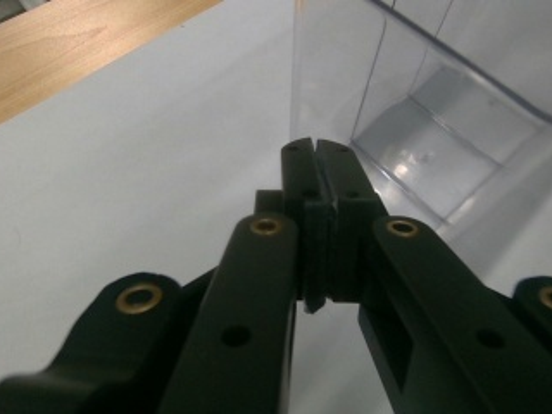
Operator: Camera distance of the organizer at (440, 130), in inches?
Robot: 6.9 in
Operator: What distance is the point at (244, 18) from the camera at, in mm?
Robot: 208 mm
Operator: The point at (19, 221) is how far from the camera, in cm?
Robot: 15.3 cm
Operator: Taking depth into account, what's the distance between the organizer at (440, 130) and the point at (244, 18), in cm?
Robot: 12.2 cm
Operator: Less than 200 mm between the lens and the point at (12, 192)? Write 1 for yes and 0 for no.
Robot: 1
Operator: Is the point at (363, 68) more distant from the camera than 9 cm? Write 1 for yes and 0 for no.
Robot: 1
